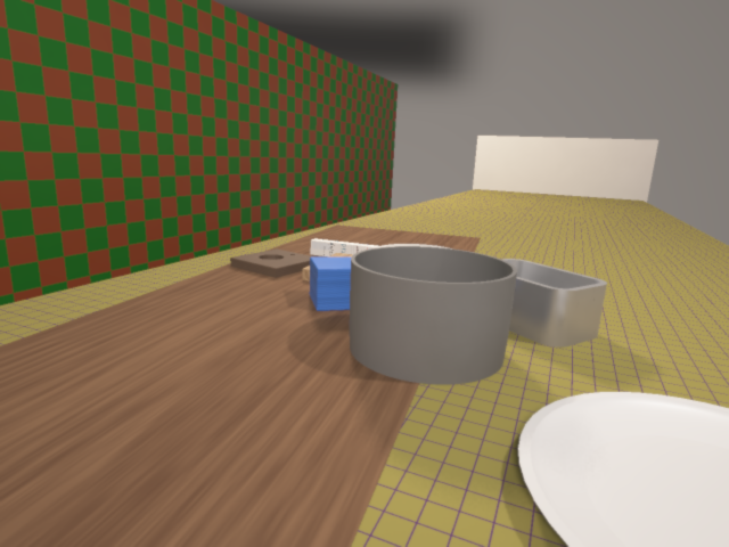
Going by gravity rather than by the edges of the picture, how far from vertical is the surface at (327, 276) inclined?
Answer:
1°
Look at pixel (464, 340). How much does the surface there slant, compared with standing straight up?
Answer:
1°
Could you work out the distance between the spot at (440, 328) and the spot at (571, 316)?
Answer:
10.9cm
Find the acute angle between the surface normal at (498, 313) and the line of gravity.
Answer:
89°
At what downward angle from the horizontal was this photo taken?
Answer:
14°
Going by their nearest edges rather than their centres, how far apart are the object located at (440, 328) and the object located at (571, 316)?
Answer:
2.5cm
